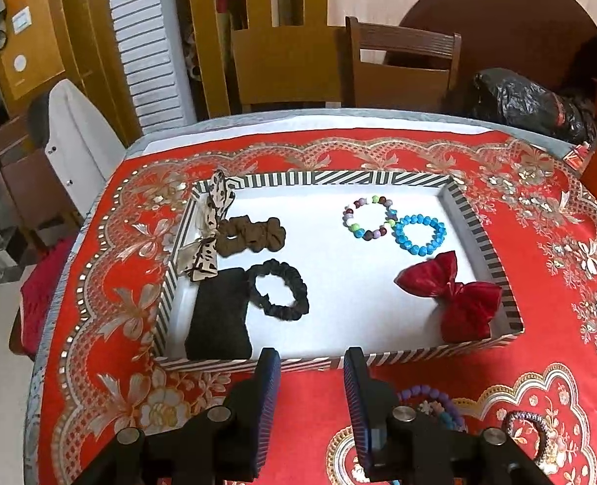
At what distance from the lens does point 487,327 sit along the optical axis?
0.730 ft

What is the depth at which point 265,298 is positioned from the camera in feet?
0.901

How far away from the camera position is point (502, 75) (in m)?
0.658

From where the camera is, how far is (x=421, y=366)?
23.5 centimetres

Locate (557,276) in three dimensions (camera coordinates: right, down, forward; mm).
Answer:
(341, 33, 290)

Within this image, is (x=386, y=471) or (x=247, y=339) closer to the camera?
(x=386, y=471)

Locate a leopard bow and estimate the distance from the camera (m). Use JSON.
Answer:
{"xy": [210, 224], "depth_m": 0.330}

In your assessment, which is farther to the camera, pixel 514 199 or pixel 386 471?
pixel 514 199

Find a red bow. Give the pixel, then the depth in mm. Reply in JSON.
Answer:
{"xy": [456, 298], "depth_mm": 254}

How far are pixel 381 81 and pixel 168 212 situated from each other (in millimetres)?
769

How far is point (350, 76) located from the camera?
2.748ft

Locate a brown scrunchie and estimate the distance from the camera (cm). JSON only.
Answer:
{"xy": [254, 237], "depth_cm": 32.0}

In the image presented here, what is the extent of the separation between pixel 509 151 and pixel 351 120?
12.68 inches

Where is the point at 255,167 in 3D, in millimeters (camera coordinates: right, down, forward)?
(-64, -112, 438)

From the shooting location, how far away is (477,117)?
2.487 ft

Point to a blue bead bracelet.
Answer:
(419, 234)

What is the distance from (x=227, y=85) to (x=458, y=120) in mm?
772

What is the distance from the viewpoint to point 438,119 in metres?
0.569

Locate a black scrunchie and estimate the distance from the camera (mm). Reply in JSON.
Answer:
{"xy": [279, 288], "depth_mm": 293}

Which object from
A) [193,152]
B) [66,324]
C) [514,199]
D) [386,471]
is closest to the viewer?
[386,471]

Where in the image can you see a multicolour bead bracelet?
(370, 218)

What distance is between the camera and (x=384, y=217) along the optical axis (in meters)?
0.356

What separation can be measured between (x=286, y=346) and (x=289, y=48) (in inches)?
35.78
